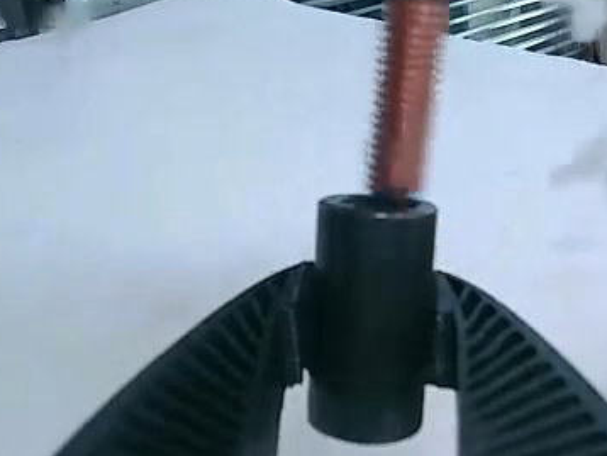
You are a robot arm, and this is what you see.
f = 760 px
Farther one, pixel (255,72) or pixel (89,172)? Pixel (255,72).
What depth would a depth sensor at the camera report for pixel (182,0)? 0.692 meters.
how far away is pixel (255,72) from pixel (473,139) 0.177 meters.
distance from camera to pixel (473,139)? 0.373 meters.
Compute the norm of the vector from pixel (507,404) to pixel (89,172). 0.311 meters.
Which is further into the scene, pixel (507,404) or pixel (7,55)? Pixel (7,55).
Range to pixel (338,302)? 0.122 meters.
